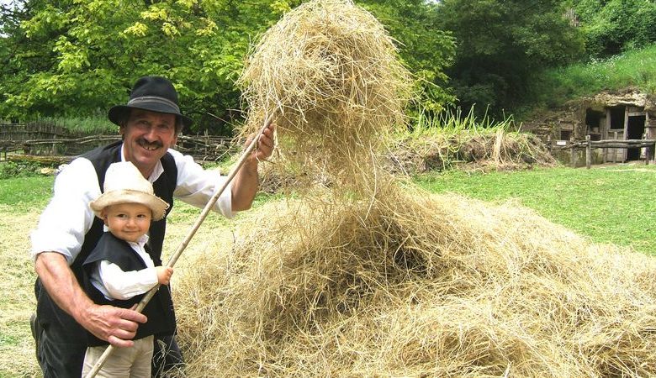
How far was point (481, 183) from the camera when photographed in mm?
8688

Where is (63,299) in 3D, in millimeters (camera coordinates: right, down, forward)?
(-1071, 448, 2260)

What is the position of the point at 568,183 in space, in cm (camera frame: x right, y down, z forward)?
(359, -8, 831)

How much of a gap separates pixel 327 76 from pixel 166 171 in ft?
3.42

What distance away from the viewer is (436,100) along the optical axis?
18359mm

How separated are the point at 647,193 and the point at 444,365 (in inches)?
232

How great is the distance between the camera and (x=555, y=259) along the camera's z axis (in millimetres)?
3365

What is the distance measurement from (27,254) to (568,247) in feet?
16.8

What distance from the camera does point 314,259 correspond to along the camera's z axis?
317 cm

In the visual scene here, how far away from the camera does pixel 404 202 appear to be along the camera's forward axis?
3285 millimetres

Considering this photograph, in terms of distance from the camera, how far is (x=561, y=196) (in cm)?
728

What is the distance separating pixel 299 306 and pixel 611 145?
14776 mm

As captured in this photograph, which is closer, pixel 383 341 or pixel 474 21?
pixel 383 341

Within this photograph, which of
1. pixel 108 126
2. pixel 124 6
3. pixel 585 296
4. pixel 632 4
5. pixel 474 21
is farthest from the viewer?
pixel 632 4

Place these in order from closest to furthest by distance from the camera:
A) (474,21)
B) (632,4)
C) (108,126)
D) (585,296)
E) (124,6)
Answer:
1. (585,296)
2. (124,6)
3. (108,126)
4. (474,21)
5. (632,4)

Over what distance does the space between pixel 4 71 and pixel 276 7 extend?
10.1 metres

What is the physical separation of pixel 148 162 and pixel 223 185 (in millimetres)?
469

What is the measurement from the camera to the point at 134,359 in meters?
2.51

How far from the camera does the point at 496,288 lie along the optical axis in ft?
9.69

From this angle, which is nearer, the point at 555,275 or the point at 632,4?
the point at 555,275

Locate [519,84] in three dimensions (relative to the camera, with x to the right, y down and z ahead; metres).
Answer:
(8.48, -4.64, 24.73)

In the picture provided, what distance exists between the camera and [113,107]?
2.69m

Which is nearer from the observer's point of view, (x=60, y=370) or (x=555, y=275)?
(x=60, y=370)
